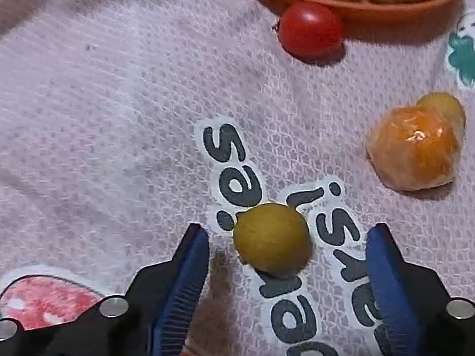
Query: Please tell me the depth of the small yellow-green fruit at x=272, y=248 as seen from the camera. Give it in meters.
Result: 0.127 meters
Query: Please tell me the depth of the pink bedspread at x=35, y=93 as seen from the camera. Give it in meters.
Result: 0.156 meters
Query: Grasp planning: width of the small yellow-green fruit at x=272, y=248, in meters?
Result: 0.027 meters
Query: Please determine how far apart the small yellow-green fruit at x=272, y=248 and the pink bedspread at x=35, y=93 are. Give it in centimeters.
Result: 13.2 centimeters
